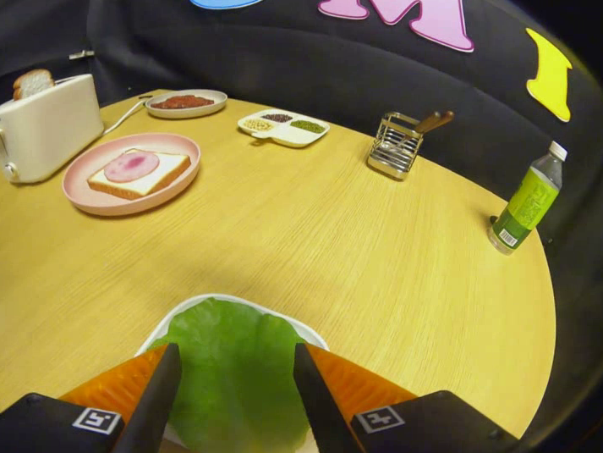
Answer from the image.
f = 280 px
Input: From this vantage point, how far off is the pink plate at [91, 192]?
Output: 28.6 cm
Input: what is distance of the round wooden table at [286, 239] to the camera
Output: 29.7 cm
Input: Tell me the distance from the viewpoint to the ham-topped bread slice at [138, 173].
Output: 29.9 cm
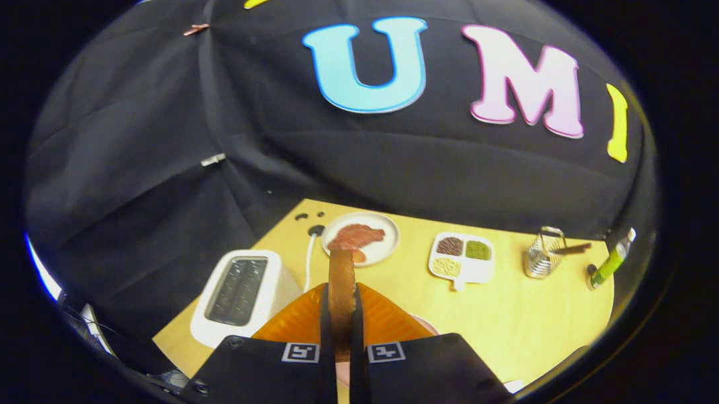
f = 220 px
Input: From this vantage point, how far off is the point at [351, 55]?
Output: 42.2 cm
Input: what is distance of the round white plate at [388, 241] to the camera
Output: 54.0 cm
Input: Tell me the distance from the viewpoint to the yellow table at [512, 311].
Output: 30.3 cm
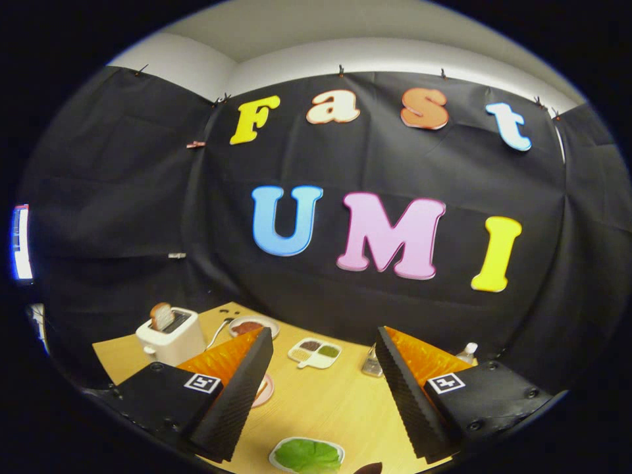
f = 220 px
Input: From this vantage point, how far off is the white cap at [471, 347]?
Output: 33.9 cm
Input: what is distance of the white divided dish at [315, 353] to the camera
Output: 60.3 cm
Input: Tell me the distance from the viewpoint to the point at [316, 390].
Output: 43.3 cm
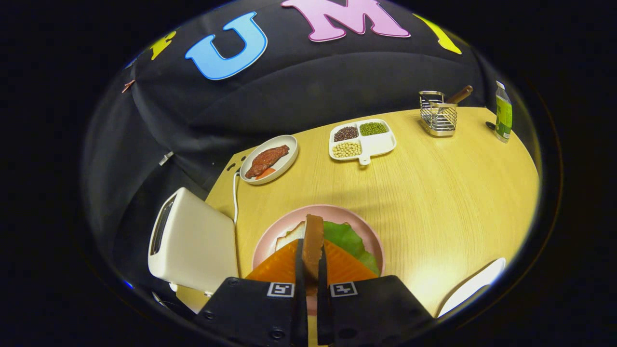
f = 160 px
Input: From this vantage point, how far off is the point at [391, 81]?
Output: 34.8 cm
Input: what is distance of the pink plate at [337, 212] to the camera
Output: 23.1 cm
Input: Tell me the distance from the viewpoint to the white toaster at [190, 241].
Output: 16.1 cm
